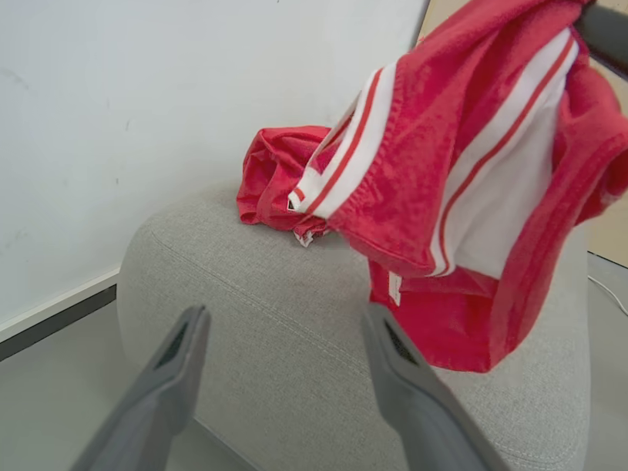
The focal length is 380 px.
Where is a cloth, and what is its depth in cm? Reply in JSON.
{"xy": [280, 150], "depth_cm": 41.2}
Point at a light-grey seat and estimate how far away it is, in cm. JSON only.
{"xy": [287, 408], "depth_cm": 38.0}
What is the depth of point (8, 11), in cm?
42.5
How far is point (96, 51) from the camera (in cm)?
53.1
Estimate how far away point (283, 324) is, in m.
0.377
